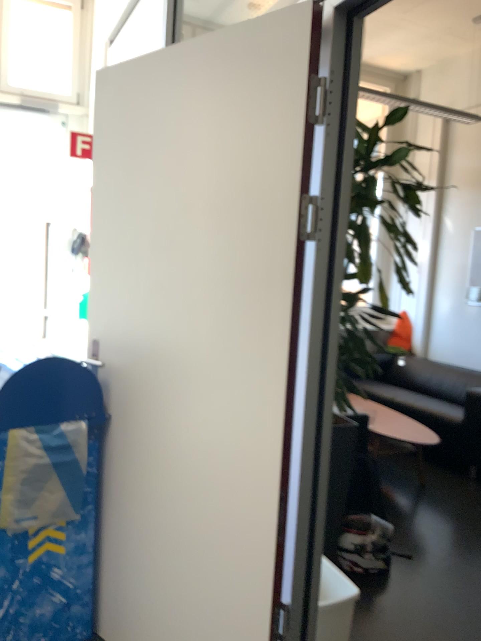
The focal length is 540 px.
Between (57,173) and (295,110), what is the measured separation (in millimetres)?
3565

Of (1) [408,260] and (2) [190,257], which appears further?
(1) [408,260]

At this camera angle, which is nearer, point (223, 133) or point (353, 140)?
point (223, 133)

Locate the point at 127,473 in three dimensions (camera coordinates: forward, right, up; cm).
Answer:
(189, -40, -54)

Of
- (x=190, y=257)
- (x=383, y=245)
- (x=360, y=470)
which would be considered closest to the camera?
(x=190, y=257)

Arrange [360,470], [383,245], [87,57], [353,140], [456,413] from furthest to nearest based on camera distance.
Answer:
[87,57] → [456,413] → [360,470] → [383,245] → [353,140]

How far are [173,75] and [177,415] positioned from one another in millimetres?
1067

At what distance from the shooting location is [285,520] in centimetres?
152

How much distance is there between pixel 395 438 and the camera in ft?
11.9

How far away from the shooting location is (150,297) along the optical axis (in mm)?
1790

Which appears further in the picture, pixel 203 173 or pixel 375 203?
pixel 375 203

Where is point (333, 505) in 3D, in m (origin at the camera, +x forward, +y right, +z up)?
(2.51, 0.42, -0.87)

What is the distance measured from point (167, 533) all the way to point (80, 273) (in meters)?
3.22

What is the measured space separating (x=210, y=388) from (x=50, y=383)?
22.4 inches

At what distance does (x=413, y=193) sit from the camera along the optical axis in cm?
240

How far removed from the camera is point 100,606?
2.01 m

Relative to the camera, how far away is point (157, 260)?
1763 mm

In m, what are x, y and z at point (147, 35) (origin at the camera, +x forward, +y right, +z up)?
(3.12, -0.54, 1.64)

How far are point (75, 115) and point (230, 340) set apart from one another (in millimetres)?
3605

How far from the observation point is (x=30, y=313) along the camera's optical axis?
4500 mm

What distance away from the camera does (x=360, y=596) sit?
239cm

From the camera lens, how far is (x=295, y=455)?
1.51 metres

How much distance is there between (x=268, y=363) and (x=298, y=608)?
0.73 metres
